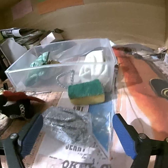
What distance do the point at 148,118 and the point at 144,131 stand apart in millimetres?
26

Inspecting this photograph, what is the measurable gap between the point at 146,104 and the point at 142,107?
1.1cm

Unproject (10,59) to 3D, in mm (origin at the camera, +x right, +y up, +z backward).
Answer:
(-300, 106, -334)

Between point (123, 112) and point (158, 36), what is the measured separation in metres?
0.349

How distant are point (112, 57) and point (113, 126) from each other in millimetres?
135

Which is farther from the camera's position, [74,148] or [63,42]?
[63,42]

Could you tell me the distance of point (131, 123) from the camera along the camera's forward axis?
142 millimetres

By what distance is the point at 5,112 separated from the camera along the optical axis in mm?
140

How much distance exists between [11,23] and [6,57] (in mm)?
266

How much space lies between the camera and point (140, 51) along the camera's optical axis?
0.357 m

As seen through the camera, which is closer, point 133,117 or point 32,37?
point 133,117

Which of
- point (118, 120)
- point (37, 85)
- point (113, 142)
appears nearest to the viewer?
point (118, 120)

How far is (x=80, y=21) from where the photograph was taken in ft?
1.166

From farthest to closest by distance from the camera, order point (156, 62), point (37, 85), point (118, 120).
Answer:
point (156, 62) → point (37, 85) → point (118, 120)

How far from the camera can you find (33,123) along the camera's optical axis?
0.270ft

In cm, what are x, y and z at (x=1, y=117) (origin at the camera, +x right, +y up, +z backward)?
(-20.0, -7.9, -18.2)

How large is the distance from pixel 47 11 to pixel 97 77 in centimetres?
38.3

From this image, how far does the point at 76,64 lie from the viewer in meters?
0.179

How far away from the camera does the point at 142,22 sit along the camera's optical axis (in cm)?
28.5

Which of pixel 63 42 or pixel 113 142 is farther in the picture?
pixel 63 42

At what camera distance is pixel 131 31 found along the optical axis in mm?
326

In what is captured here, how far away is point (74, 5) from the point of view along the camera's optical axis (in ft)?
1.018

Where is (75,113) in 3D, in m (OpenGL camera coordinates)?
(-0.012, -0.042, -0.143)
